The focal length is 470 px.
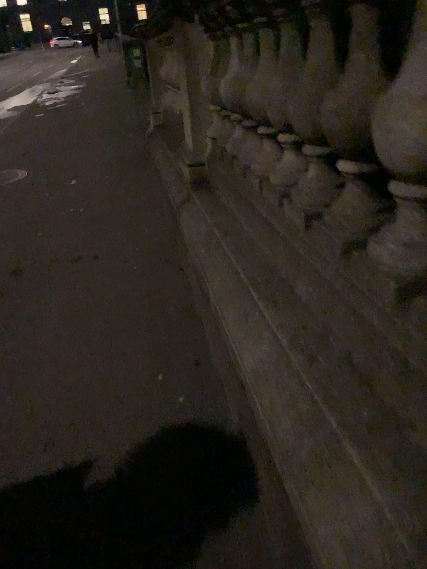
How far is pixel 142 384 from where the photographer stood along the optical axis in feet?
6.68

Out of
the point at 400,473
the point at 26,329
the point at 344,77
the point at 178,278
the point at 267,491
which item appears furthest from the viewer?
the point at 178,278

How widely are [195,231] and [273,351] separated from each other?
126cm

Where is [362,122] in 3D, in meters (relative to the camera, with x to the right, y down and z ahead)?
(0.31, -0.33, 0.98)

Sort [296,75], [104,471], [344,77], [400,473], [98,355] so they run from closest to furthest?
[400,473] → [344,77] → [296,75] → [104,471] → [98,355]

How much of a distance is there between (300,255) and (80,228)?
266 centimetres

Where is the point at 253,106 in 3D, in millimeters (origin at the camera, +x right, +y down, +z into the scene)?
(161, -675, 1854)

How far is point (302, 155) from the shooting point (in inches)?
61.5

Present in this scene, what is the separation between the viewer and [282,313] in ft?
4.65

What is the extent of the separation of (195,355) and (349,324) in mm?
1155

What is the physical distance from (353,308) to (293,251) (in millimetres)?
443

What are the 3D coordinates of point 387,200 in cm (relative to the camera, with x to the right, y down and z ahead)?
(39, -18, 106)

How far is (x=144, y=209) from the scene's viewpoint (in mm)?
3953

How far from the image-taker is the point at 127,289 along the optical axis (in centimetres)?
278

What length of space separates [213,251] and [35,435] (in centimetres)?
104

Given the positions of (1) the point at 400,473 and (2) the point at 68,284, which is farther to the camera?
(2) the point at 68,284

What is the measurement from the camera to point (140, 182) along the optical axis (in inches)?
182

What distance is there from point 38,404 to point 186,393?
0.63m

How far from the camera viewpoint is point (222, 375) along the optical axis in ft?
6.19

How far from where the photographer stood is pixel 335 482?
0.91 metres

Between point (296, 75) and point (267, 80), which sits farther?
point (267, 80)

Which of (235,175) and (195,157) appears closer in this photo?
(235,175)

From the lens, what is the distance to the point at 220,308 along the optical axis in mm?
1776
